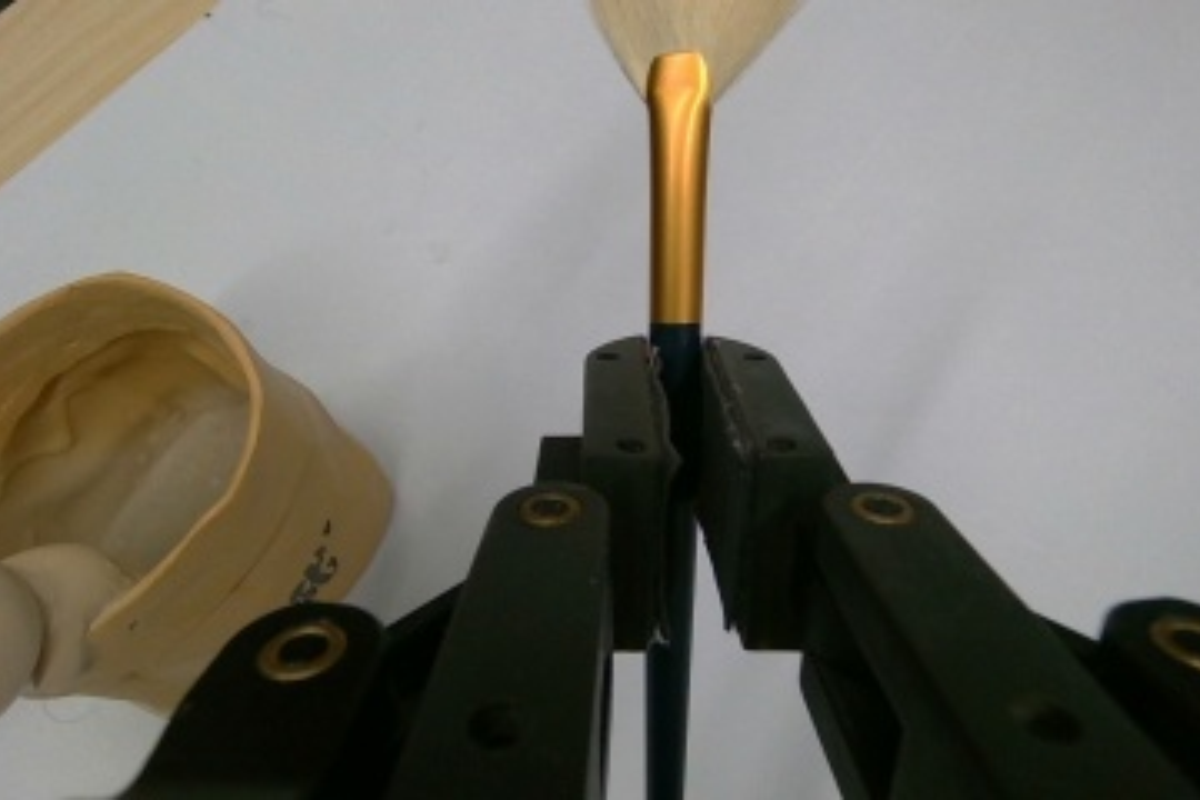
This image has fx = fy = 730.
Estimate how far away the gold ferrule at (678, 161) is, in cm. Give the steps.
Physical size ≈ 3.4 cm
Edge pixels: (678, 55), (678, 321)
Apparent size = 321 − 55 = 266 px
Distance from the camera = focal length × physical size ÷ apparent size = 730 × 3.4 ÷ 266 = 9.3 cm
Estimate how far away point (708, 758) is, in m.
0.175
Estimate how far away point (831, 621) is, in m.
0.078
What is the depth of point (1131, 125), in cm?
23.6
